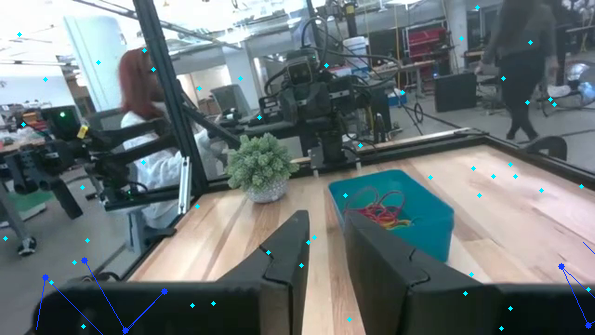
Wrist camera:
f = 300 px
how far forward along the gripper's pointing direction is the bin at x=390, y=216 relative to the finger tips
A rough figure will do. 33 cm
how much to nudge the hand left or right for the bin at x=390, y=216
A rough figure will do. right: 13 cm
